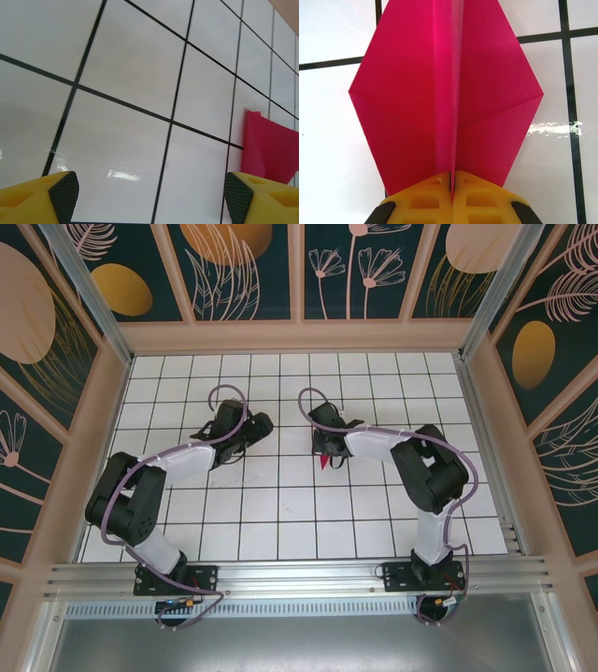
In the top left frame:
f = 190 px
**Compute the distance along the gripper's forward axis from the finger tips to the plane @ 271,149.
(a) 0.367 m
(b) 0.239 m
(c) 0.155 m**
c

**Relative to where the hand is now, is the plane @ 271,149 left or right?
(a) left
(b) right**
b

